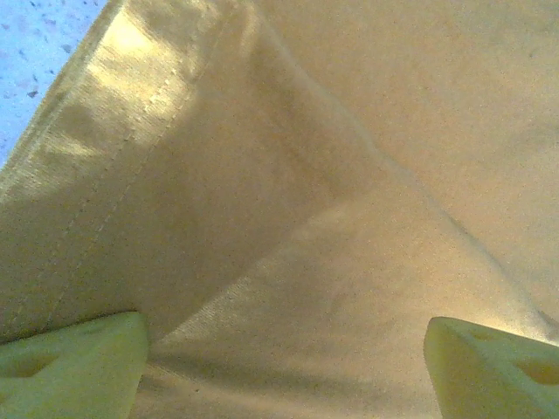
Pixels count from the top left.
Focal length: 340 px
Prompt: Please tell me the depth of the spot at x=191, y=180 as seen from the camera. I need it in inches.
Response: 3.7 in

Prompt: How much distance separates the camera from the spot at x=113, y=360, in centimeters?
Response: 7.8 cm

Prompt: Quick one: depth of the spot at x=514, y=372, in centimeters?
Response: 6.3 cm

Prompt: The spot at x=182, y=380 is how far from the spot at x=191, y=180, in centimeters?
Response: 5.8 cm

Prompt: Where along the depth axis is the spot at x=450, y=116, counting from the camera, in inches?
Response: 5.3 in

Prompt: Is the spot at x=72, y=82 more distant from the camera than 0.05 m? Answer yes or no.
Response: yes

